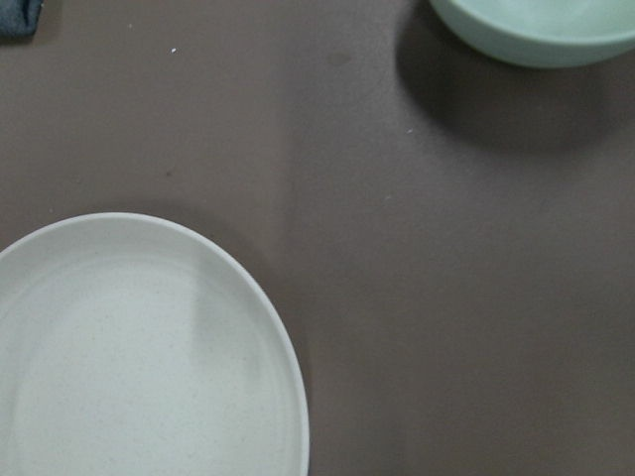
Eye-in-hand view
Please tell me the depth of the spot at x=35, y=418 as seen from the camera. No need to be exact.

Approximately 0.25 meters

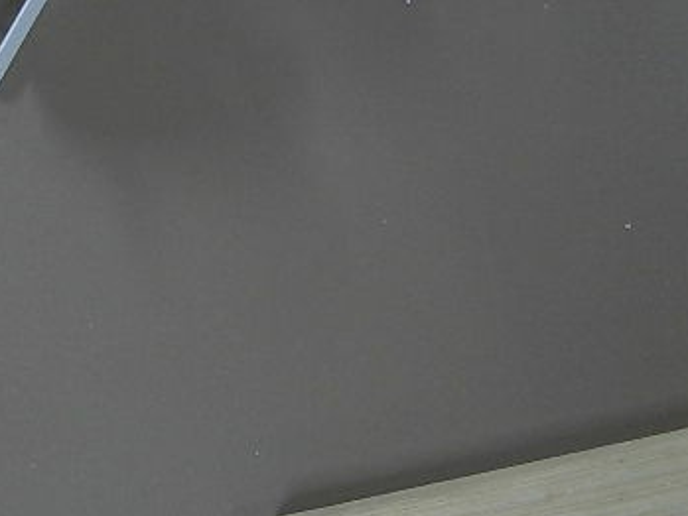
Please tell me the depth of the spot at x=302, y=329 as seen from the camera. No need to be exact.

Approximately 0.39 meters

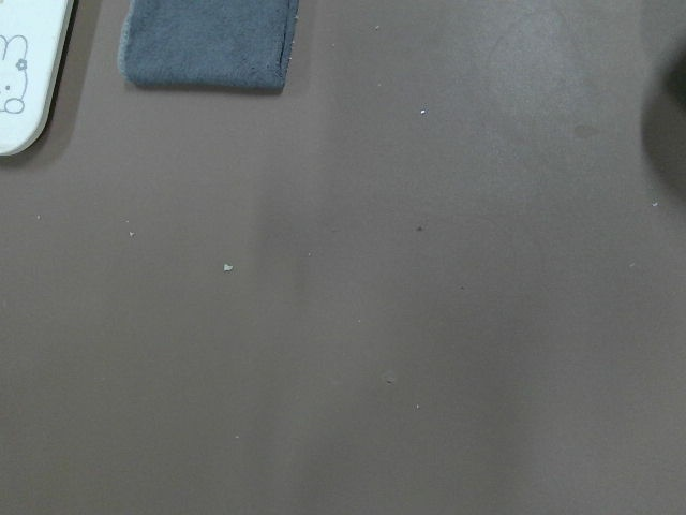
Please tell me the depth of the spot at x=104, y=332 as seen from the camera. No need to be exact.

Approximately 0.35 meters

